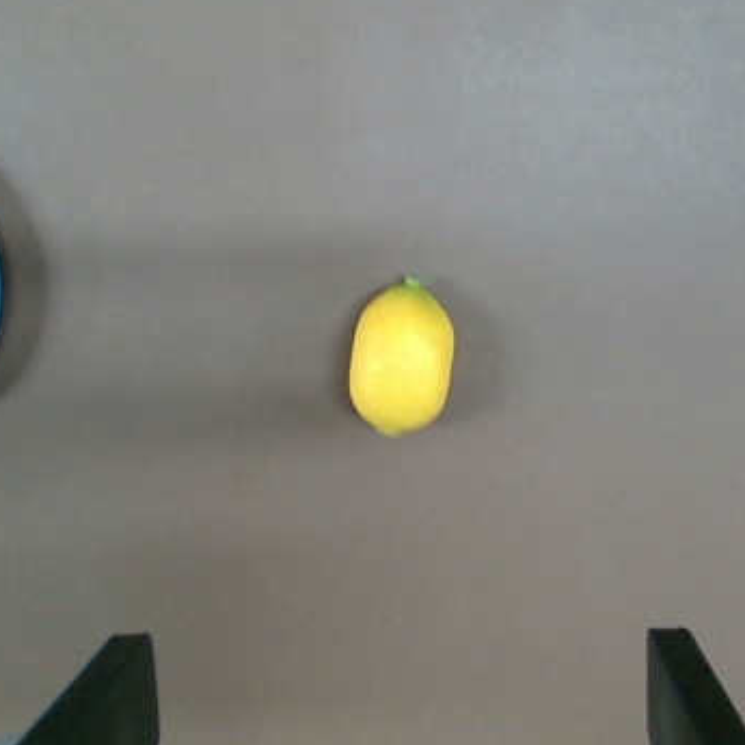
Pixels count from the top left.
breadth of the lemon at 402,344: 5.8 centimetres.
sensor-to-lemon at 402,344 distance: 46.3 centimetres.
